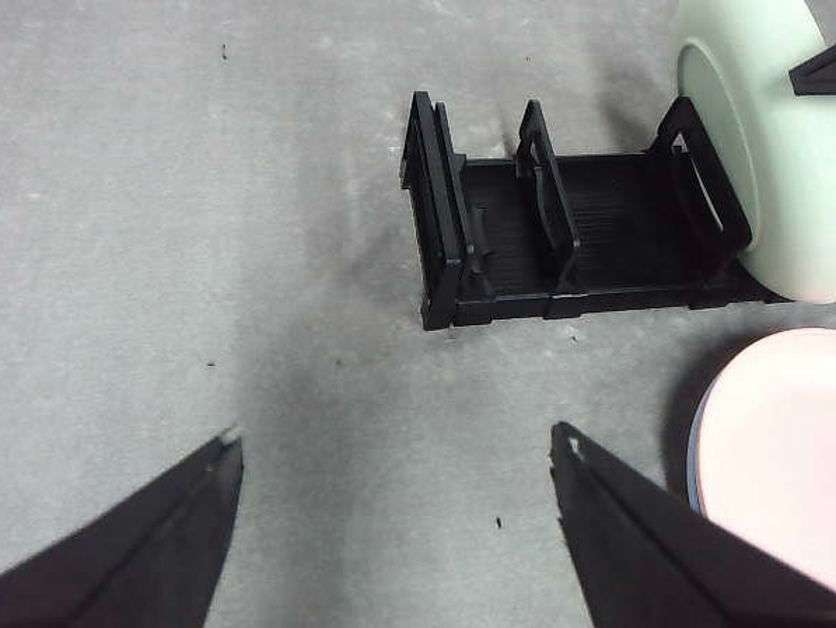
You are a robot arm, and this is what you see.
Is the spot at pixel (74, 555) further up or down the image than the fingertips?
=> In the image, the spot at pixel (74, 555) appears further down.
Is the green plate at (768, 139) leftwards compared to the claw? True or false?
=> false
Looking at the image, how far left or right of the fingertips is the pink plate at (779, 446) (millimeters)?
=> 217 millimeters right, roughly.
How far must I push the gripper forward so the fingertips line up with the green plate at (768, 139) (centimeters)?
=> Looks like 19.6 centimeters.
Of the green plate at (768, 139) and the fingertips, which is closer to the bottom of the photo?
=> The fingertips are nearer the bottom of the photo than the green plate at (768, 139).
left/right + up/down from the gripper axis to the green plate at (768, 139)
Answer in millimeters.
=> It's 169 millimeters right and 34 millimeters up.
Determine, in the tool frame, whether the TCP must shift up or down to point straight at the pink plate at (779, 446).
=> Move down.
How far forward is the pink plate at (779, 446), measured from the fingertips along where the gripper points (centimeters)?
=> 20.7 centimeters in the pointing direction.
